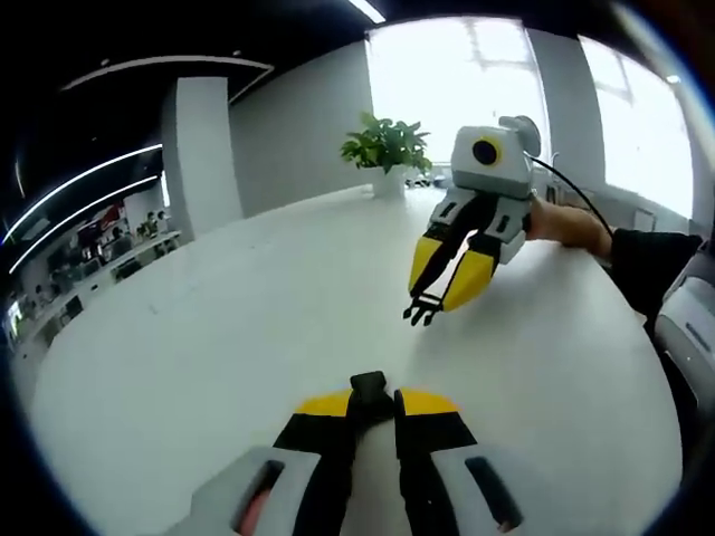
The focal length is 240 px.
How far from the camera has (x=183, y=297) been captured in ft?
0.905

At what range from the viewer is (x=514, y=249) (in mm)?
159

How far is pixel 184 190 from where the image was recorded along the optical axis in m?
1.896

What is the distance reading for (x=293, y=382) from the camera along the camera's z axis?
142 mm

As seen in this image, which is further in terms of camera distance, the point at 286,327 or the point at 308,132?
the point at 308,132

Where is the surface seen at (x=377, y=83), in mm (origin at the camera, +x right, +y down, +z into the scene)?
(95, -2048, 1813)

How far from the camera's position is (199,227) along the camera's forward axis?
7.121ft

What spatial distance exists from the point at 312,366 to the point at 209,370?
9.0 centimetres

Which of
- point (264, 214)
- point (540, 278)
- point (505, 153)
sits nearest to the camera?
point (505, 153)

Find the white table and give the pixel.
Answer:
[200, 335]

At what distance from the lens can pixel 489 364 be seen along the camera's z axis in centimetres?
13.6

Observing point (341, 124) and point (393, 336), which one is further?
point (341, 124)

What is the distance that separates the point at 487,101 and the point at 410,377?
2476 mm

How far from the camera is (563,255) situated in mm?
275

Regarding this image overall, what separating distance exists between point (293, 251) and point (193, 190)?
263.8cm

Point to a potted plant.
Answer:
(385, 145)

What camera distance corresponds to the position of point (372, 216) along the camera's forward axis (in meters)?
0.581

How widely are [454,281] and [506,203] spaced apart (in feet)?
0.330

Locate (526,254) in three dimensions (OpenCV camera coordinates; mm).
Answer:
(234, -40, 290)
